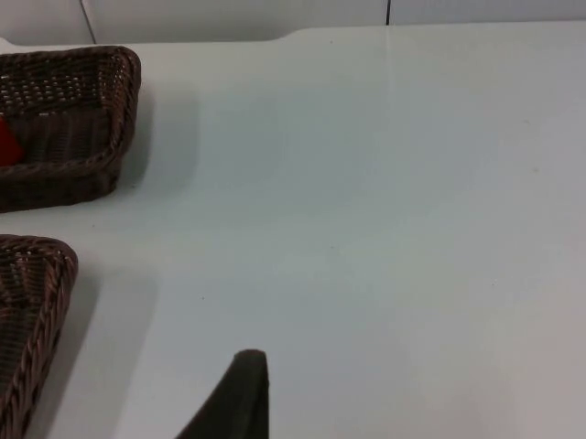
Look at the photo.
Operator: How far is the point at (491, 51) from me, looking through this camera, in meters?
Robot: 0.683 meters
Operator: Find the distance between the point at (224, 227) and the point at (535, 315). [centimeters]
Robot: 27.5 centimeters
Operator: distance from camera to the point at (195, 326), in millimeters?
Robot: 453 millimeters
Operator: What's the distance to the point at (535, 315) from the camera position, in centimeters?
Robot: 44.4 centimeters
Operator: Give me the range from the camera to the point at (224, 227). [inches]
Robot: 20.5 inches
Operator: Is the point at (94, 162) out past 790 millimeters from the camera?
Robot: no
